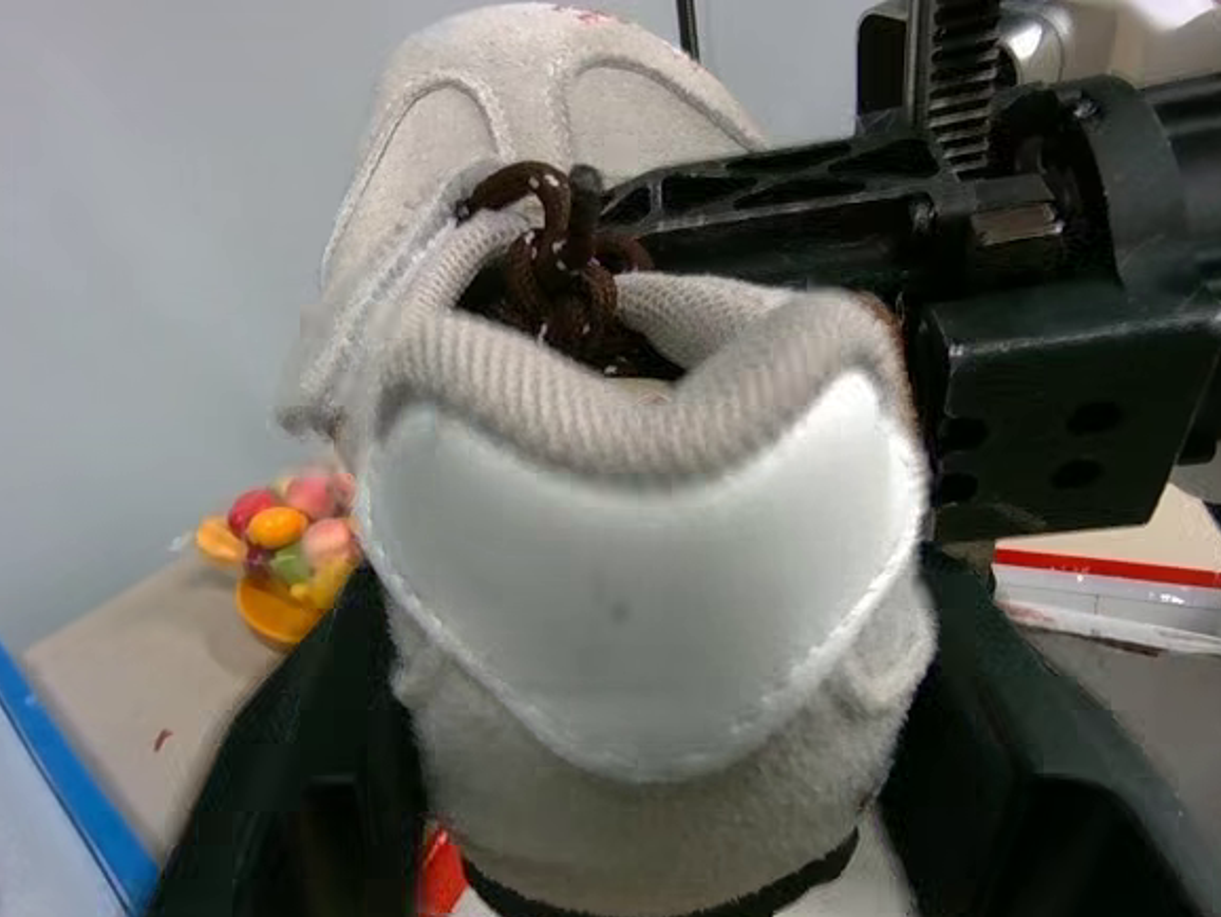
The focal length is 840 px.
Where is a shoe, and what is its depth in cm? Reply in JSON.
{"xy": [662, 613], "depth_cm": 5.8}
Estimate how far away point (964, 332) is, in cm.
8.0
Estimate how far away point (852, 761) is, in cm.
6.7
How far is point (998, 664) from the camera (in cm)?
6.8
